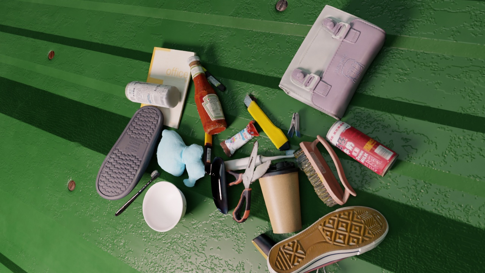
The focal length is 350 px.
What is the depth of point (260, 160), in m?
0.79
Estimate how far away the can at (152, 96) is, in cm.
92.2
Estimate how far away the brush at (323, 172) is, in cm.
70.8
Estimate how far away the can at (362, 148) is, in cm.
69.1
